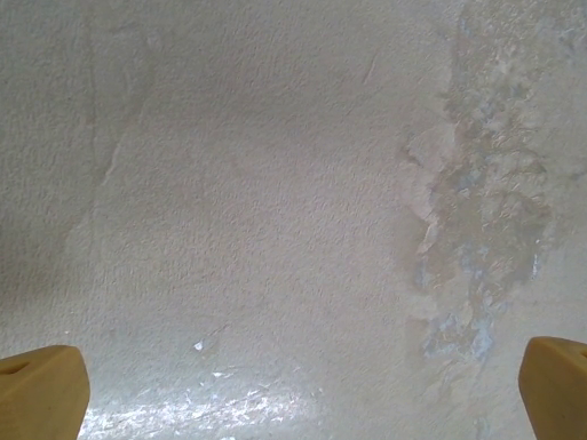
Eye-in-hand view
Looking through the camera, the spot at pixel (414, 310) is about 17 cm away.
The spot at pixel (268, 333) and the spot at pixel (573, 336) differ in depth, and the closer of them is the spot at pixel (268, 333).
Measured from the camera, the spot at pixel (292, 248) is 14 cm away.
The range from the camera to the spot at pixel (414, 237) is 17 cm.
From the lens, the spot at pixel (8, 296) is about 11 cm away.
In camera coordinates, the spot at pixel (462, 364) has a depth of 19 cm.
